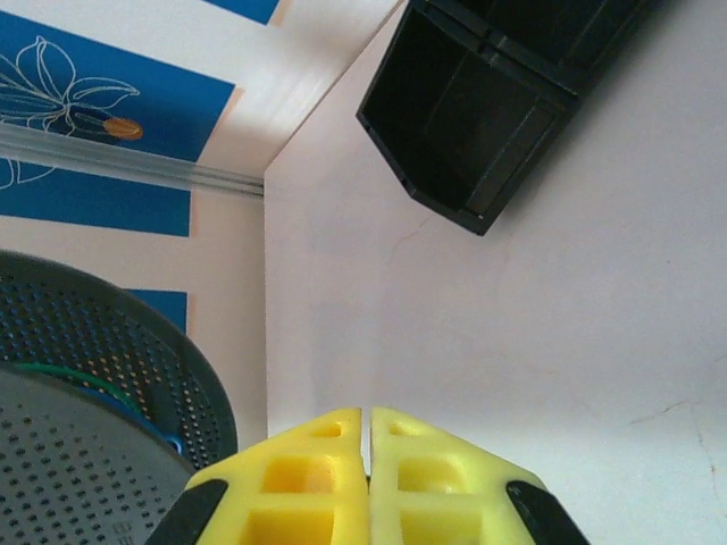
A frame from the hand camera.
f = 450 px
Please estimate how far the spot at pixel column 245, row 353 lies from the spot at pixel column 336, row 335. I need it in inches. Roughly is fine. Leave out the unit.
13
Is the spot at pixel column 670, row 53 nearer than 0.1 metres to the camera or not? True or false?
false
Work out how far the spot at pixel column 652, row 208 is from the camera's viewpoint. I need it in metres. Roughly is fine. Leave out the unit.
0.28
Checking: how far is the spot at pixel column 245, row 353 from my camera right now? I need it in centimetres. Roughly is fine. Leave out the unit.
85
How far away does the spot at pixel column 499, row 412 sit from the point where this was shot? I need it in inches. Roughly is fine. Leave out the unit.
14
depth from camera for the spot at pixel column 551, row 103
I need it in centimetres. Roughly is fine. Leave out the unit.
30
